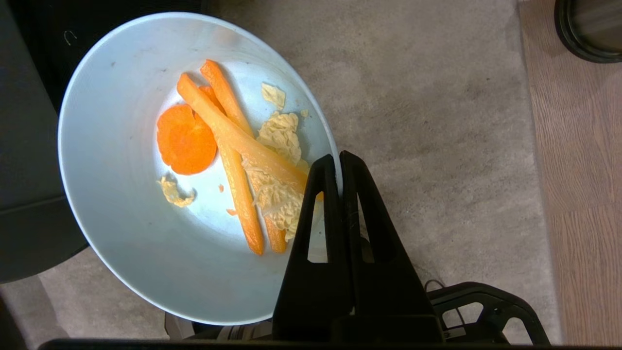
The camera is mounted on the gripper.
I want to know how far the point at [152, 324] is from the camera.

1.008 m

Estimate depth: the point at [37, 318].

1.077 m

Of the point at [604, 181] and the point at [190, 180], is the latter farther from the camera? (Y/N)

N

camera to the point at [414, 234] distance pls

0.804 m

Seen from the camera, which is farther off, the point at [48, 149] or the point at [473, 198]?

The point at [473, 198]

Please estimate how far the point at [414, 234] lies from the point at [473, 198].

0.166 m

